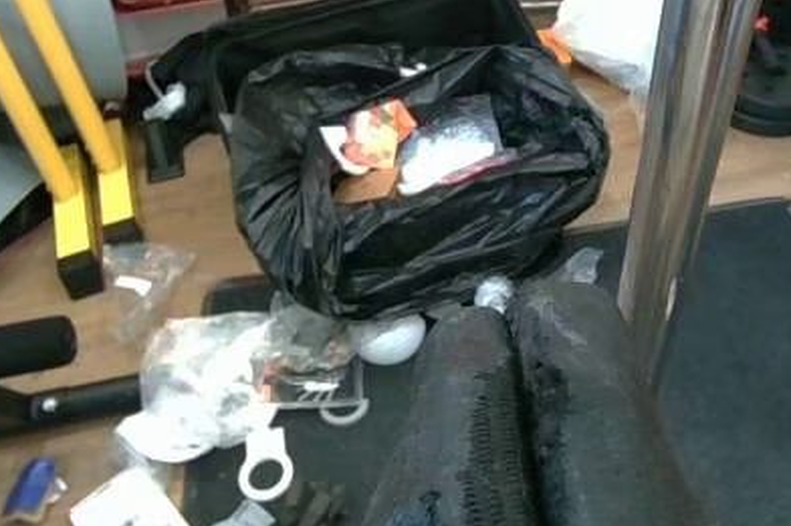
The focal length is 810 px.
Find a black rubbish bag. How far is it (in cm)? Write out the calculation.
Location: (362, 260)
Endpoints: (235, 181), (602, 181)
Apparent span = 602 - 235 = 367 px
Physical span ~ 49.1 cm
Distance = focal length * physical span / apparent span = 810 * 49.1 / 367 = 108.4 cm
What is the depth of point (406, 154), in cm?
121.2
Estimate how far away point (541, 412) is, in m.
0.073
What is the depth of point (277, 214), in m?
1.022
